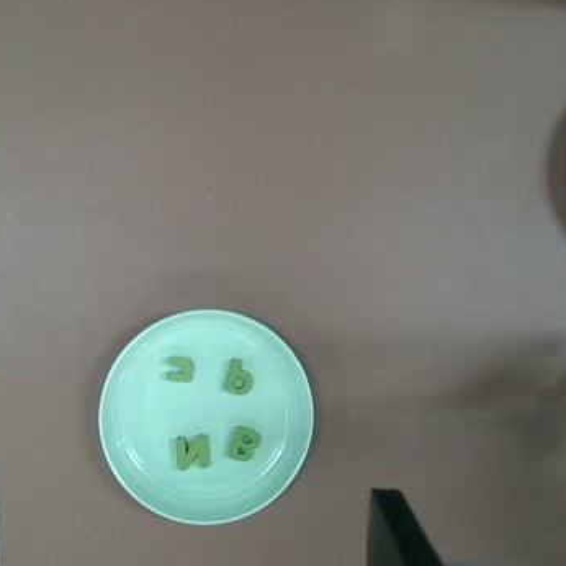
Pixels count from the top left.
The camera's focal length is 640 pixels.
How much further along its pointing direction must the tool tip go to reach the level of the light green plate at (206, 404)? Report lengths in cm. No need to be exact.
44 cm in the pointing direction.
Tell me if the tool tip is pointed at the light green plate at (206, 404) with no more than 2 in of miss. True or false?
False.
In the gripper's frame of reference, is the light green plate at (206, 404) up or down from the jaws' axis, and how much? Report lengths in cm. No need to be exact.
Shift 9 cm down.
